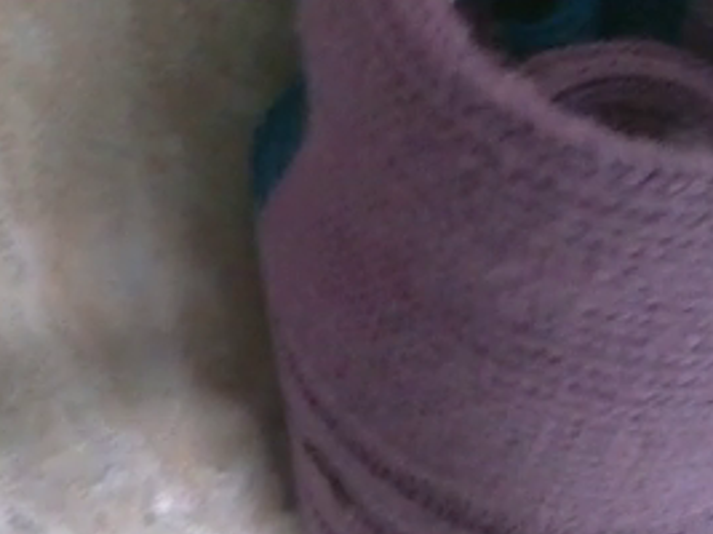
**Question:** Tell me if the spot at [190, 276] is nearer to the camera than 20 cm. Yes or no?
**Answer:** yes

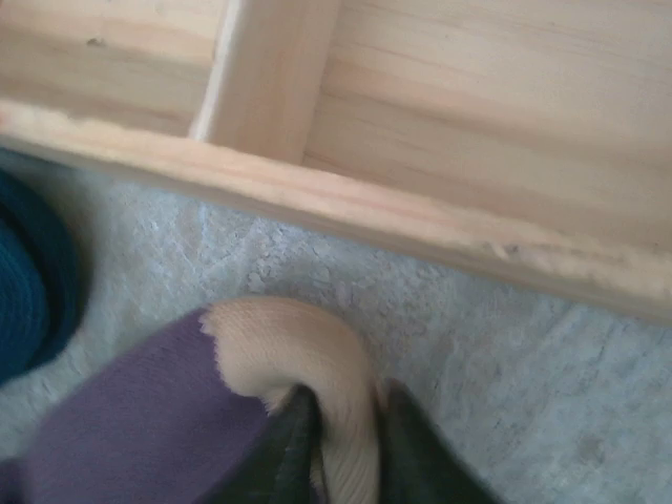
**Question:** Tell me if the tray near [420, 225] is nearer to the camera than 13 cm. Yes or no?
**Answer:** yes

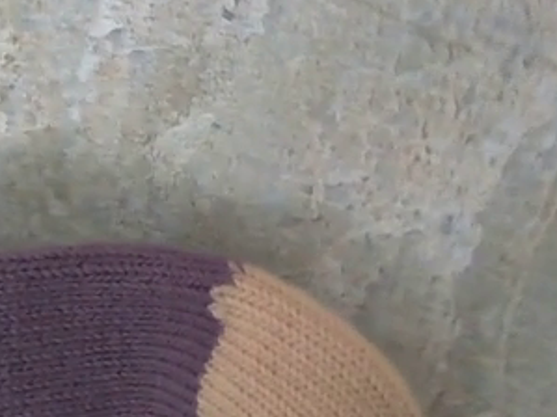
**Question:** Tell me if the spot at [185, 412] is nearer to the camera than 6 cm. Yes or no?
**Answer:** no

